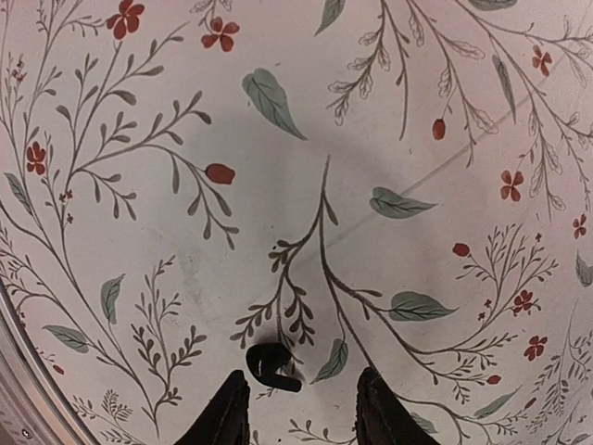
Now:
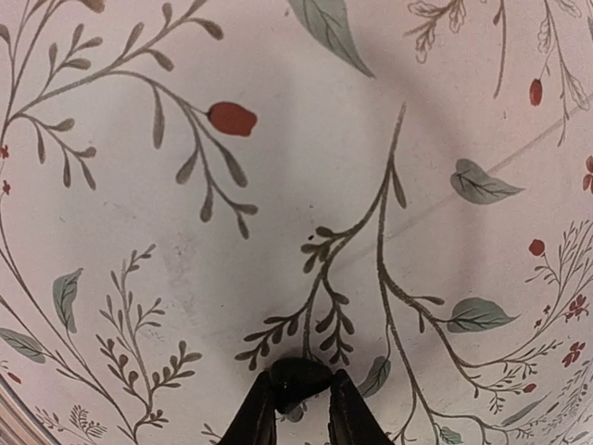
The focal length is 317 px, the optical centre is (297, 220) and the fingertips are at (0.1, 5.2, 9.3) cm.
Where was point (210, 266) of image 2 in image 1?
[211, 269]
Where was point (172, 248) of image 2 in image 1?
[186, 258]
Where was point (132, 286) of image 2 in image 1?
[159, 285]
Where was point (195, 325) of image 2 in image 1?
[201, 313]
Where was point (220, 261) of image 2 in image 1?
[217, 265]
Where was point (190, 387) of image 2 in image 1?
[198, 365]
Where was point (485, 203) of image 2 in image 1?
[402, 217]
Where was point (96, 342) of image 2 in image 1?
[131, 330]
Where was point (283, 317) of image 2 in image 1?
[261, 305]
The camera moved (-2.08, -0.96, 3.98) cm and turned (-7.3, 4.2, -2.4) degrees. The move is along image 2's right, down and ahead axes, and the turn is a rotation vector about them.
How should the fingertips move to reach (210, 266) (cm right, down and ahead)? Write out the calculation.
Same point in image 1: (211, 269)
Lens distortion: small
Without the rotation = (211, 269) rotated by (7.3, -4.2, 2.4) degrees = (185, 225)
Disparity in y = 225 − 266 = -41 px
Pixels from centre = 225 − 220 = 5 px
Depth = (focal length × move down − pixels from centre × move ahead) ÷ disparity = (317 × (-0.96) − 5 × 3.98) ÷ (-41) = (-304.32 − 19.9) ÷ (-41) = -324.22 ÷ (-41) = 7.9 cm
Right of the camera = (x − centre x) × depth ÷ focal length = (210 − 297) × 7.9 ÷ 317 = -2.2 cm
Down from the camera = (y − centre y) × depth ÷ focal length = (266 − 220) × 7.9 ÷ 317 = 1.1 cm
From the fingertips = (right, down, depth) − fingertips = (-2.2, 1.1, 7.9) − (0.1, 5.2, 9.3) = (-2.3, -4.1, -1.4) cm
Would the fingertips close on that exact spot? no
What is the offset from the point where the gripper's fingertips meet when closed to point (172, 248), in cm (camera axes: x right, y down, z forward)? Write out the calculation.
Same point in image 1: (186, 258)
Lens distortion: small
Without the rotation = (186, 258) rotated by (7.3, -4.2, 2.4) degrees = (159, 213)
Disparity in y = 213 − 248 = -35 px
Pixels from centre = 213 − 220 = -7 px
Depth = (focal length × move down − pixels from centre × move ahead) ÷ disparity = (317 × (-0.96) − (-7) × 3.98) ÷ (-35) = (-304.32 − (-27.86)) ÷ (-35) = -276.46 ÷ (-35) = 7.9 cm
Right of the camera ≈ -3.3 cm
Down from the camera ≈ 0.8 cm
From the fingertips = (right, down, depth) − fingertips = (-3.3, 0.8, 7.9) − (0.1, 5.2, 9.3) = (-3.4, -4.4, -1.4) cm
Would the fingertips close on that exact spot? no
